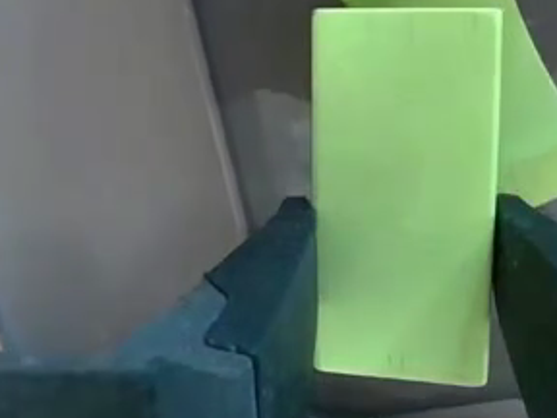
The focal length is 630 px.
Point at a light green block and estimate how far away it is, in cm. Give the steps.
Location: (403, 62)
Edge pixels: (407, 10), (407, 378)
Apparent size = 378 − 10 = 368 px
Real size ≈ 5.8 cm
Depth = focal length × real size ÷ apparent size = 630 × 5.8 ÷ 368 = 9.9 cm
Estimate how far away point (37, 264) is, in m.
0.163
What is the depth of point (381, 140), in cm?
9.3
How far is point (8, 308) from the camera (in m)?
0.169
